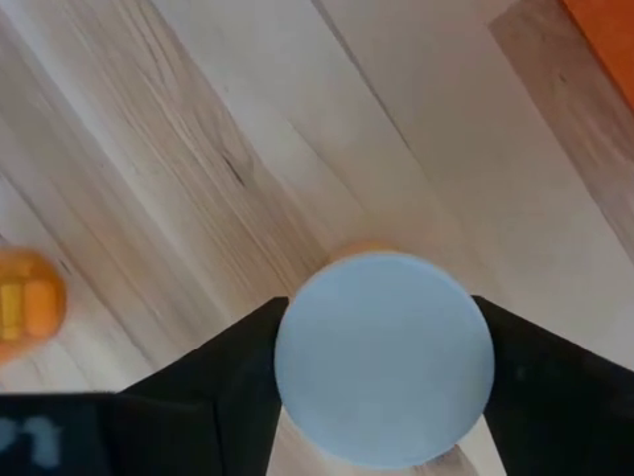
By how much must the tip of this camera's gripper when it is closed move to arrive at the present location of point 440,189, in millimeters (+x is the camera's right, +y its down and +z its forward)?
(26, -37, 37)

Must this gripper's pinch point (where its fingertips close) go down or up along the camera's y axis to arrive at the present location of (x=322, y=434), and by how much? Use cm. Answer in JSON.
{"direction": "down", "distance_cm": 2.0}

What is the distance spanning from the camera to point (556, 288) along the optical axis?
146 millimetres

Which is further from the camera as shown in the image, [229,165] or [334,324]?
[229,165]

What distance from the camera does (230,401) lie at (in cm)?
6.6

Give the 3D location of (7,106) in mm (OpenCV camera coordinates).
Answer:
(-107, -45, 153)

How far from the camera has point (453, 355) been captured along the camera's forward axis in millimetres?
84

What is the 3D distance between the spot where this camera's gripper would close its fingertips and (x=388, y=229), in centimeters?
4.7

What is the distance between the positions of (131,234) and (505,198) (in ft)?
0.432

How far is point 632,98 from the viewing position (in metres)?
0.132

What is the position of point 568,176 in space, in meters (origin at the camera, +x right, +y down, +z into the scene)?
(0.087, -0.021, 0.142)

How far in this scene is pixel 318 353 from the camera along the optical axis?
0.283 feet

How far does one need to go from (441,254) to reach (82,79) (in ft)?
0.452

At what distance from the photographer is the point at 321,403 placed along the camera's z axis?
87mm

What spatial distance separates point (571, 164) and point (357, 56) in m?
0.082

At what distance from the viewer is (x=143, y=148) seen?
0.497 feet

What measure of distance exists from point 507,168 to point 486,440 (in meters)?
0.100

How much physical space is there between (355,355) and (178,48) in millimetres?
120

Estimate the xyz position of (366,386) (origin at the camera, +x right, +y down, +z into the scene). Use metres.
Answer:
(0.010, 0.030, 0.086)

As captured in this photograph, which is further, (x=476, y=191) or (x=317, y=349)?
(x=476, y=191)

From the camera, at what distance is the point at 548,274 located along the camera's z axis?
14.6 cm

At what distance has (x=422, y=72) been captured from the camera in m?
0.142

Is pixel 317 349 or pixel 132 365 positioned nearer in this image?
pixel 317 349

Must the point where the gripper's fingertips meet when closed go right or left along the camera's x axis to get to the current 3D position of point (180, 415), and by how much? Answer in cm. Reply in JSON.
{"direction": "left", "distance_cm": 3.3}
